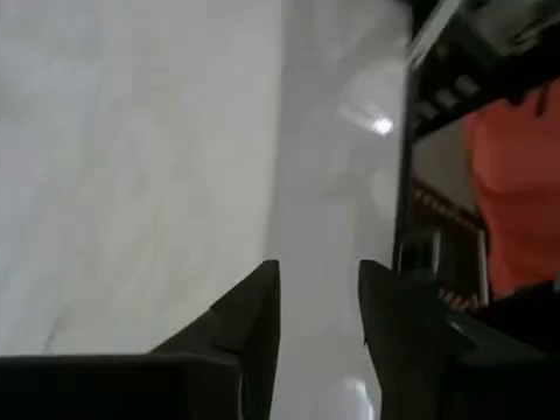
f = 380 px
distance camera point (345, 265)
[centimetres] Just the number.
35.3
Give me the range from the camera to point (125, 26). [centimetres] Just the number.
29.9
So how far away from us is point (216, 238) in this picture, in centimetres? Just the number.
28.3
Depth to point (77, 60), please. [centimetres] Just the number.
26.5
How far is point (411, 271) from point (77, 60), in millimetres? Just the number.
335
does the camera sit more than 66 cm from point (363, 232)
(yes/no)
no
